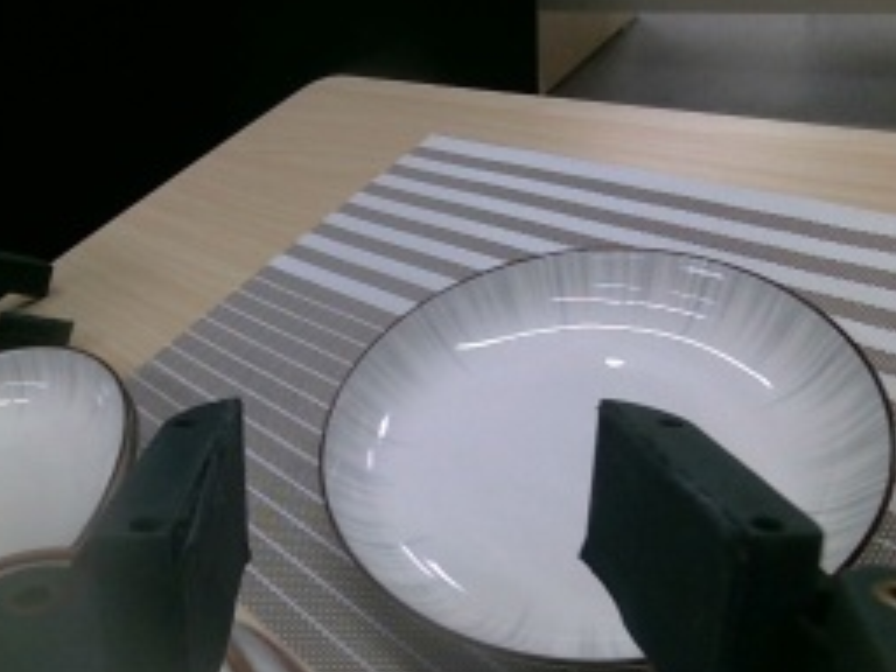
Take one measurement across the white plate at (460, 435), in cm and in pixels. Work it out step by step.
Actual size ≈ 17.6 cm
Edge pixels: (354, 559), (845, 335)
Size in pixels = sqrt((845 - 354)^2 + (559 - 335)^2) = 540 px
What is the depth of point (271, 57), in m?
1.286
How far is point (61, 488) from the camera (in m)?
0.336
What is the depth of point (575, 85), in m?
1.889
